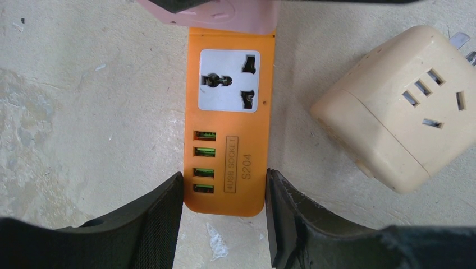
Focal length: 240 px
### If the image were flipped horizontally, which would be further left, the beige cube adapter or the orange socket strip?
the beige cube adapter

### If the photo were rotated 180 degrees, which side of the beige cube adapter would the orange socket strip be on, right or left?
right

